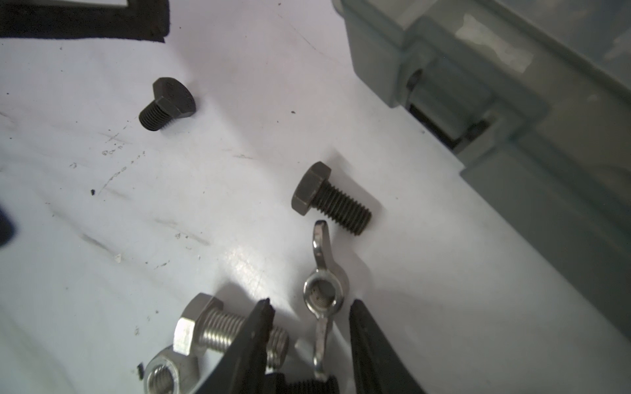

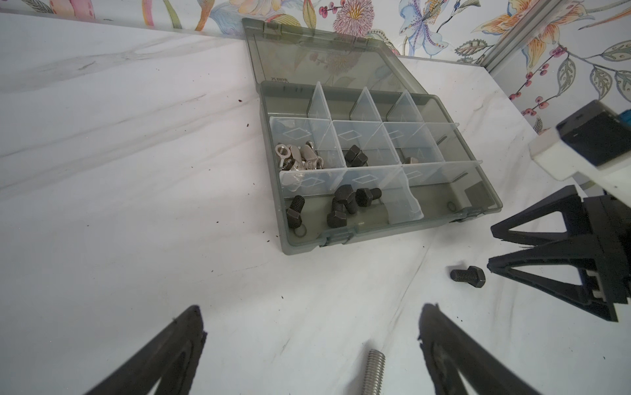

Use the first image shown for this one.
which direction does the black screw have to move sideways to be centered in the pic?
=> right
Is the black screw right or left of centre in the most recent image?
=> right
